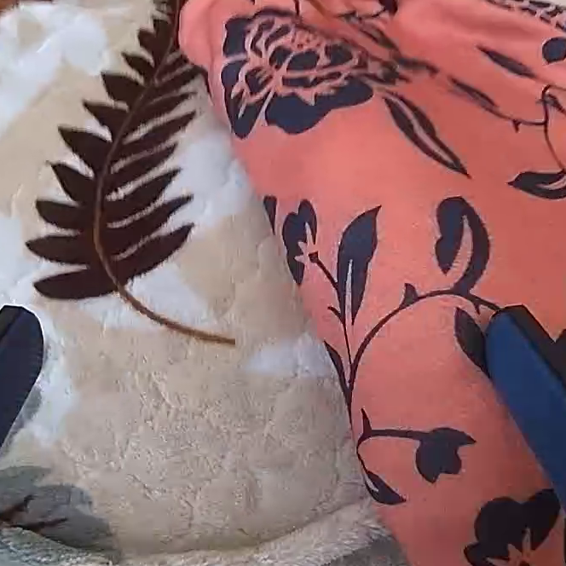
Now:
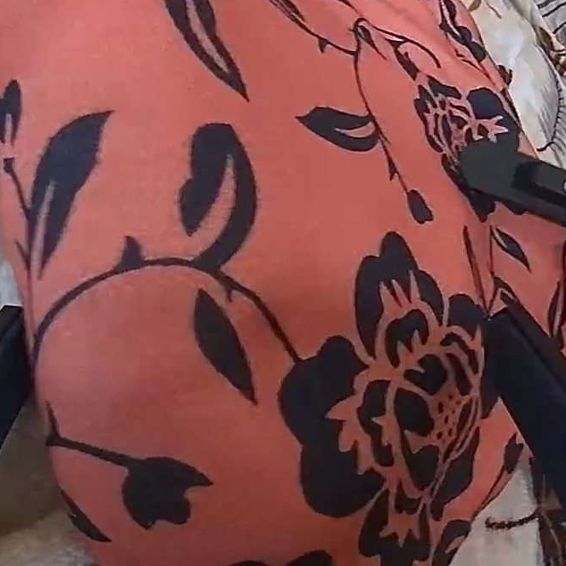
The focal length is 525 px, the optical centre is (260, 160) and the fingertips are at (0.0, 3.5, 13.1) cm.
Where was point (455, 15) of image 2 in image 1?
out of view
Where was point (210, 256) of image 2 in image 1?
[462, 285]
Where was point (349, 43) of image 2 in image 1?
[538, 115]
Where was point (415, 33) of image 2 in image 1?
out of view
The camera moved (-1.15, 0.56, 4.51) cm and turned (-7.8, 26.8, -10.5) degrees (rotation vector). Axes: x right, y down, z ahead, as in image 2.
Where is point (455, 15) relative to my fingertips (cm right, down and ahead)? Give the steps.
Same point in image 1: out of view, so can't triangulate
Depth: about 24.3 cm
Right of the camera: about 9.8 cm
Down from the camera: about -7.3 cm
From the fingertips = (right, down, depth) - fingertips = (9.8, -7.3, 24.3) - (0.0, 3.5, 13.1) = (9.8, -10.8, 11.2) cm
Would the fingertips close on that exact spot? no
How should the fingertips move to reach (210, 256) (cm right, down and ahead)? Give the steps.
Same point in image 1: (462, 285)
Lens distortion: too large to triangulate
Depth: about 8.0 cm
Right of the camera = (x - centre x) * depth / focal length = (210 - 260) * 8.0 / 525 = -0.8 cm
Down from the camera = (y - centre y) * depth / focal length = (256 - 160) * 8.0 / 525 = 1.5 cm
From the fingertips = (right, down, depth) - fingertips = (-0.8, 1.5, 8.0) - (0.0, 3.5, 13.1) = (-0.8, -2.0, -5.1) cm
Would the fingertips close on that exact spot? no
